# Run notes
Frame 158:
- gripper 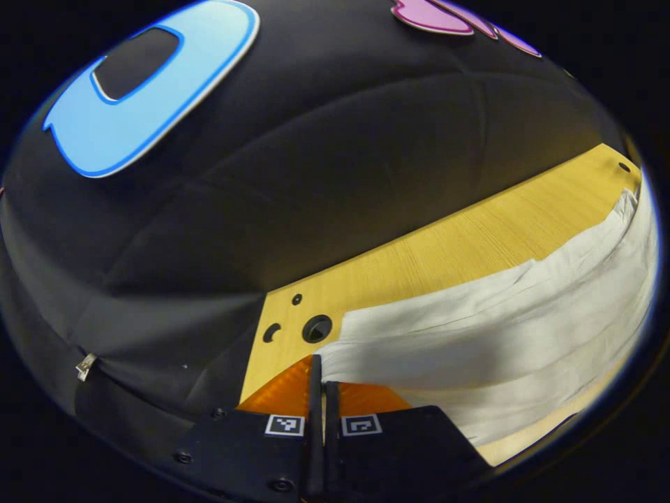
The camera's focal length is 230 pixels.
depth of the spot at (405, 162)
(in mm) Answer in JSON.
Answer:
{"answer_mm": 219}
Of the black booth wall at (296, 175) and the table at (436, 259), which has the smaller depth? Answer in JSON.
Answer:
{"answer": "black booth wall"}
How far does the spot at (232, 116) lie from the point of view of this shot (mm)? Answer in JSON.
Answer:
{"answer_mm": 149}
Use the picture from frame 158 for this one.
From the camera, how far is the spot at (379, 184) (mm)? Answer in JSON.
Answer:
{"answer_mm": 241}
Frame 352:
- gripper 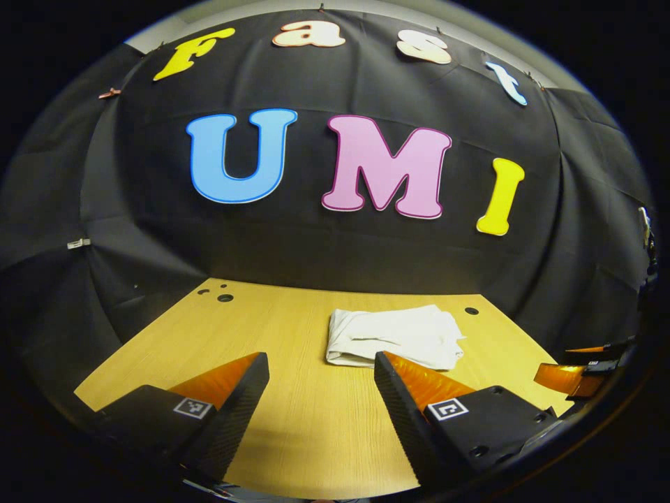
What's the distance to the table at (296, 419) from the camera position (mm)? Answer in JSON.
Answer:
{"answer_mm": 261}
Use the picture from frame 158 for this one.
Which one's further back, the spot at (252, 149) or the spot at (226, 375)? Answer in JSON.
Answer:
{"answer": "spot at (226, 375)"}
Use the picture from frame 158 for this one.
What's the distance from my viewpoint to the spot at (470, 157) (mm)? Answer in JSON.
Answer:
{"answer_mm": 216}
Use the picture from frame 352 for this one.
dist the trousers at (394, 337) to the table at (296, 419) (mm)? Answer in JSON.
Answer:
{"answer_mm": 316}
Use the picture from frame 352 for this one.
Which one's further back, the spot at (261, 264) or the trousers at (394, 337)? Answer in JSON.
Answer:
{"answer": "spot at (261, 264)"}
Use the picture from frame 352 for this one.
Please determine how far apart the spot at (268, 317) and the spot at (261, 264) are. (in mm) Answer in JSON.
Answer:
{"answer_mm": 211}
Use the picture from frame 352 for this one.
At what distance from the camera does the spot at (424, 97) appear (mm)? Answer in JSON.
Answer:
{"answer_mm": 438}
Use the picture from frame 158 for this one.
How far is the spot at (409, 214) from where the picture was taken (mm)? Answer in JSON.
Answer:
{"answer_mm": 297}
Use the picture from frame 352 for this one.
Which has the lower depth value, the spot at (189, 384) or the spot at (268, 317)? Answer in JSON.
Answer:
{"answer": "spot at (189, 384)"}
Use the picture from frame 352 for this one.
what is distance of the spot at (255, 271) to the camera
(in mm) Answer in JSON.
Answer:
{"answer_mm": 716}
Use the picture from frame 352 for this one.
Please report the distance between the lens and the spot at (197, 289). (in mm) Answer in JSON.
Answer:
{"answer_mm": 660}
